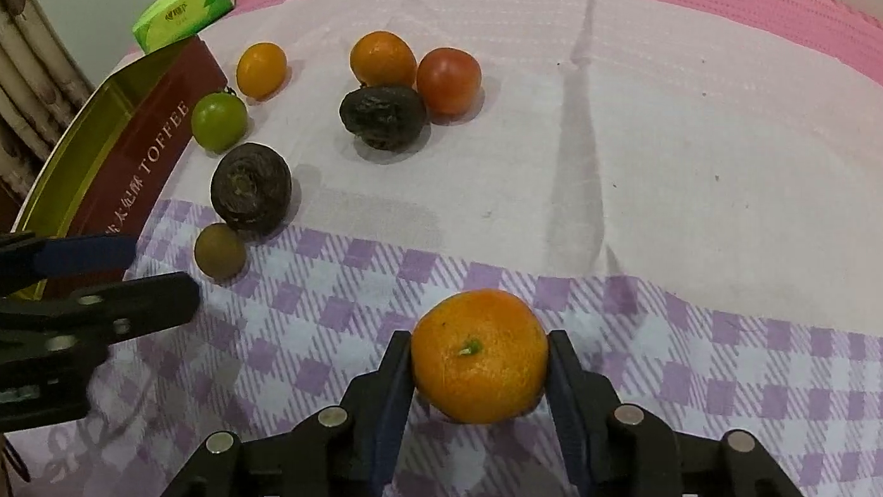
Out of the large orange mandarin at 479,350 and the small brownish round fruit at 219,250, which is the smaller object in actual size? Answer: the small brownish round fruit
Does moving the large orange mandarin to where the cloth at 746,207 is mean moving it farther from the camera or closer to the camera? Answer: farther
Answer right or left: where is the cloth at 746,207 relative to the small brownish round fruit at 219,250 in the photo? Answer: right
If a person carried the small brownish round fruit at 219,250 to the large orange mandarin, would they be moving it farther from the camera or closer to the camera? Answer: closer
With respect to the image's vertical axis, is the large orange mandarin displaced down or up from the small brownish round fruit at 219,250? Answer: down
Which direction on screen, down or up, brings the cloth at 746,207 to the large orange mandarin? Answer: down
